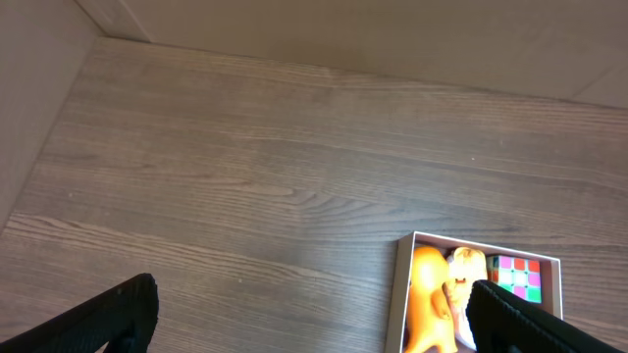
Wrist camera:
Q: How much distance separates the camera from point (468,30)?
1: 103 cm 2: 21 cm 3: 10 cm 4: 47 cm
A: 4
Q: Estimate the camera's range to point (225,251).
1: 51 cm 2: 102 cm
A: 1
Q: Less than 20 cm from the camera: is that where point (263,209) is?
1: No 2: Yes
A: 1
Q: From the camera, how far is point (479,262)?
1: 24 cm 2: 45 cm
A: 2
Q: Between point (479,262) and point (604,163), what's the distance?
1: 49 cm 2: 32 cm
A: 2
